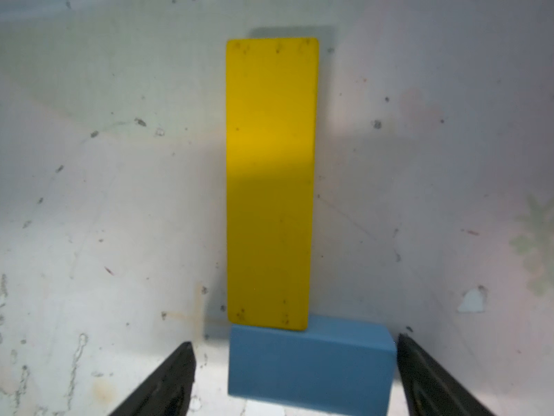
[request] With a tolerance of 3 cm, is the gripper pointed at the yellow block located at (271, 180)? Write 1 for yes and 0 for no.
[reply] 0
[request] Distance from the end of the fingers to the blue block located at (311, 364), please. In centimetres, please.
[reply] 1.4 cm
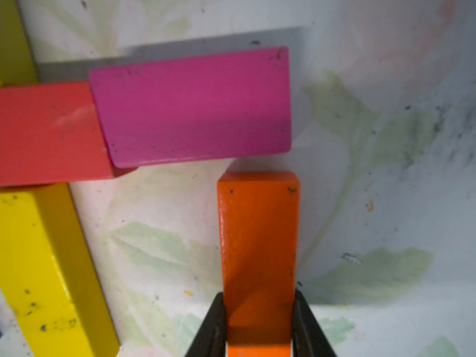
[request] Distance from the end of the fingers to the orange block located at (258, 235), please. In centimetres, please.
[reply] 4.3 cm
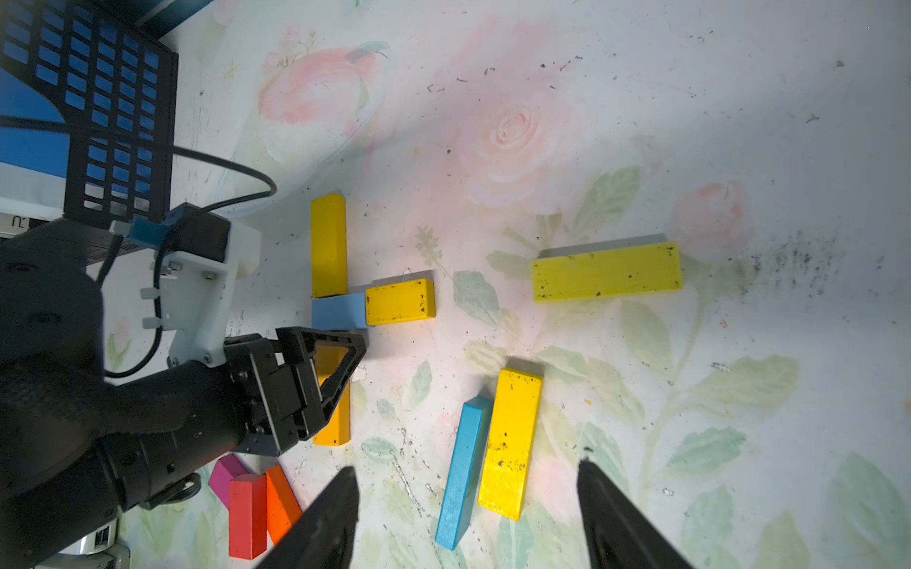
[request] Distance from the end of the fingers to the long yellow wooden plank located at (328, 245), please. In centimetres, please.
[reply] 25.2 cm
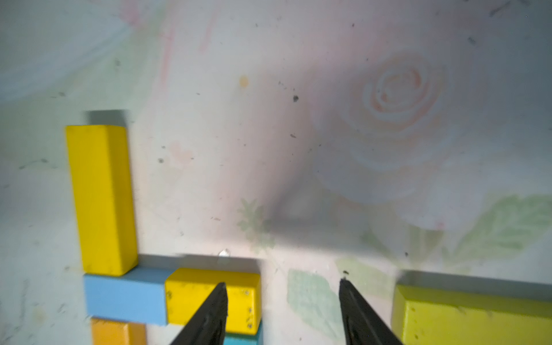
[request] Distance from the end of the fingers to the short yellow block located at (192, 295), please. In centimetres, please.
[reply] 6.2 cm
